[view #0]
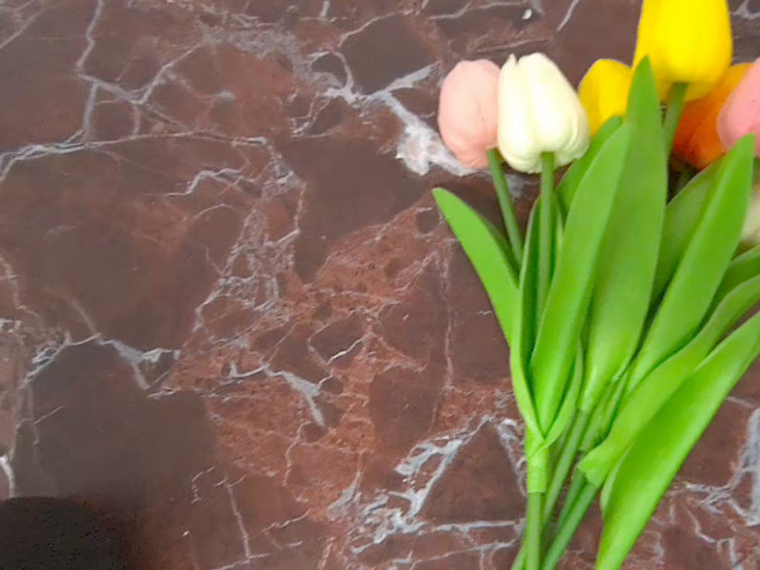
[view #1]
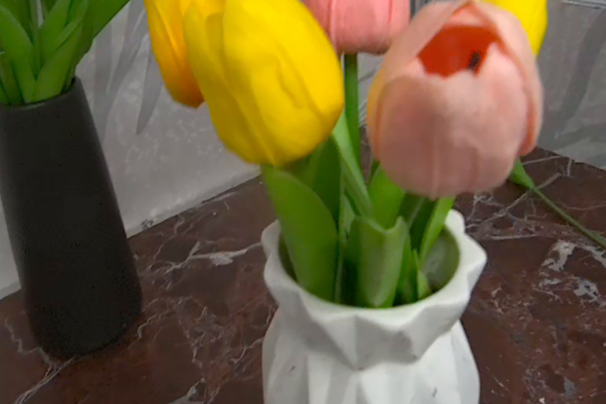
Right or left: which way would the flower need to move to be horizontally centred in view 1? left
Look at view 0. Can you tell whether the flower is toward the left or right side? right
